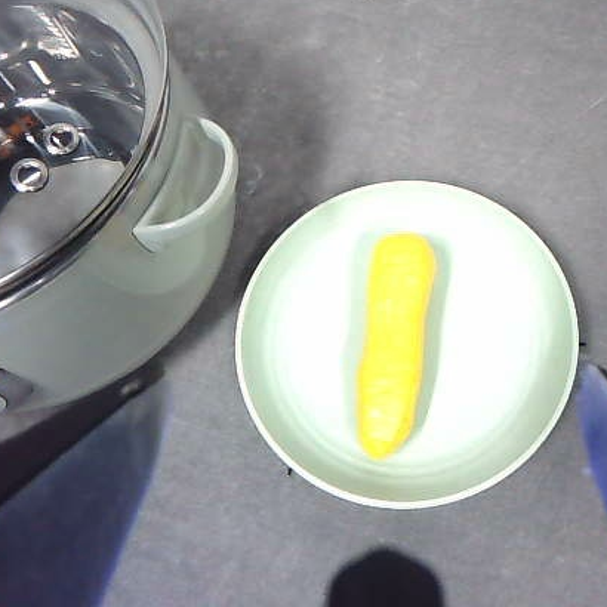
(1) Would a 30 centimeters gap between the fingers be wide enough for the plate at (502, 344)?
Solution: Yes
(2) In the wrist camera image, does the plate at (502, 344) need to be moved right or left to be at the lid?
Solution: left
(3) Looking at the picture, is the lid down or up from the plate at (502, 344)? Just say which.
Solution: up
